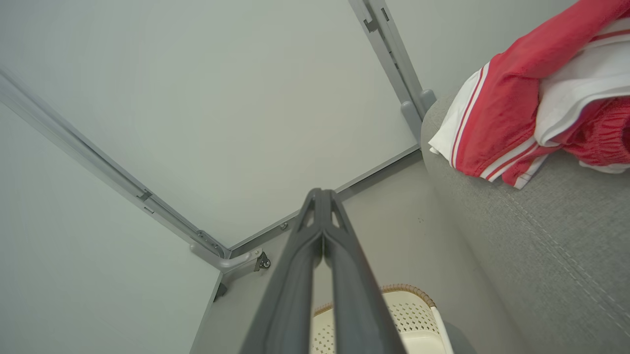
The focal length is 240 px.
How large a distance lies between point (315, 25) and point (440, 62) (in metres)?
0.37

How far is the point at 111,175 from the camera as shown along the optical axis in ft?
2.74

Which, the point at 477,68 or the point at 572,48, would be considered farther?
the point at 477,68

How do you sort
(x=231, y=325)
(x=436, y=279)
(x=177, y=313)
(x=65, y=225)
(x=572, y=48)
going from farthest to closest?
(x=231, y=325) > (x=177, y=313) > (x=65, y=225) > (x=436, y=279) > (x=572, y=48)

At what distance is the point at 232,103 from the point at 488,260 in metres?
0.75

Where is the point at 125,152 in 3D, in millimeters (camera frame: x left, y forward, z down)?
(682, 853, -86)

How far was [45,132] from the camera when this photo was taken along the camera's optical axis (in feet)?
2.27

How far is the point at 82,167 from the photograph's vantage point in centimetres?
73.2

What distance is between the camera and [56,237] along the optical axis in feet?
1.95

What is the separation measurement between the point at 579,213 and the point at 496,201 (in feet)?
0.25

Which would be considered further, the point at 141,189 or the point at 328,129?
the point at 141,189

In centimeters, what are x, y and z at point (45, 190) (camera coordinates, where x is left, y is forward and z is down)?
(73.5, 62.2, 3.7)

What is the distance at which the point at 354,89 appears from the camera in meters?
0.74

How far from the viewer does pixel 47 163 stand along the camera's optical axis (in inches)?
25.77

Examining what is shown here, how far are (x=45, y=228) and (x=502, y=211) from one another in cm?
95.8

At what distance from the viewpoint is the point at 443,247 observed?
1.929 feet

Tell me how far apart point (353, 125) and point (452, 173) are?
48.4 centimetres

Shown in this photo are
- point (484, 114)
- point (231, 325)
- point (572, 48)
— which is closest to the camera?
point (572, 48)

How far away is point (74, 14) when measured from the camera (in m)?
0.63

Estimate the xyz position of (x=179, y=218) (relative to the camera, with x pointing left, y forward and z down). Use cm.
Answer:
(55.5, 98.8, 17.3)

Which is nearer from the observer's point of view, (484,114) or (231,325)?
(484,114)

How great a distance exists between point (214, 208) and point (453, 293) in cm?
85.9

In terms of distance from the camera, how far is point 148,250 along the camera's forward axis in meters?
0.79
